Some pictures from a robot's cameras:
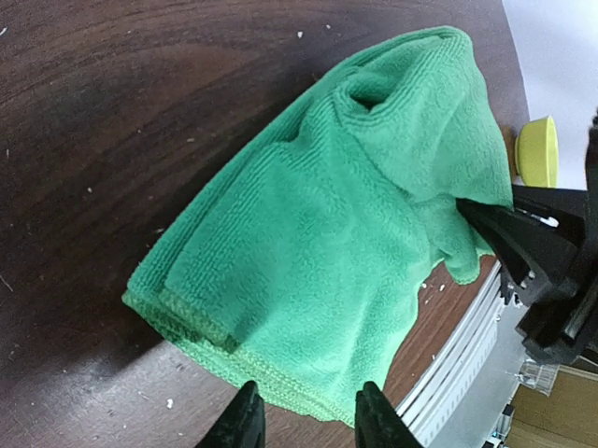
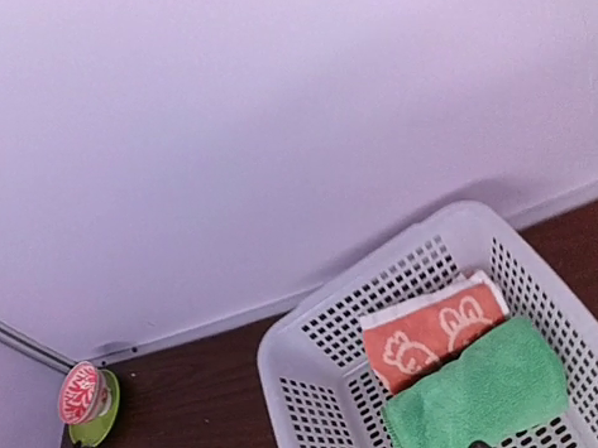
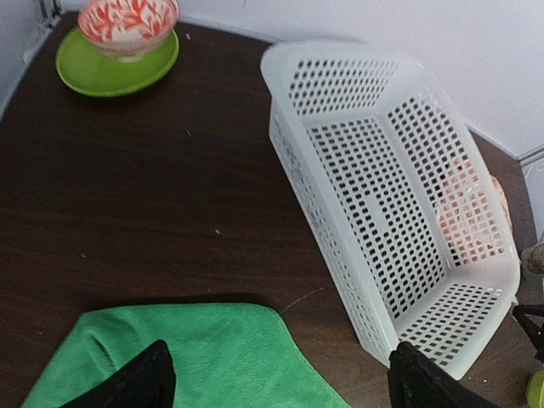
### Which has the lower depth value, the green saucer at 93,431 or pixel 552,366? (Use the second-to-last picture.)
Pixel 552,366 is closer to the camera.

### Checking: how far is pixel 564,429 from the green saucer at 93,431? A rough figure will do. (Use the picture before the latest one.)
Straight line: 27 inches.

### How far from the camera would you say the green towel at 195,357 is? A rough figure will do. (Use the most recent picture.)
I'd estimate 9 inches.

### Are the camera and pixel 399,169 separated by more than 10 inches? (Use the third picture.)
yes

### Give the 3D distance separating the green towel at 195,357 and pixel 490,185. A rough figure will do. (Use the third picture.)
Estimated: 15 inches.

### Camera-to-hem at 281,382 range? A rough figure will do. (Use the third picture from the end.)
Somewhere near 5 inches.

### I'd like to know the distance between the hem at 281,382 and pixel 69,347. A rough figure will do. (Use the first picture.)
My estimate is 3 inches.

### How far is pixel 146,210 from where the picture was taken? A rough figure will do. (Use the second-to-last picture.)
Looks like 18 inches.

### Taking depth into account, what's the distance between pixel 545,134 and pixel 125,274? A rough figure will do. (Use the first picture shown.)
Just about 17 inches.

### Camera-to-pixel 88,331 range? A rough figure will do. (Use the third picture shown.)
Around 7 inches.

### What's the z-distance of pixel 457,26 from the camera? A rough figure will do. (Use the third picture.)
Maybe 13 inches.

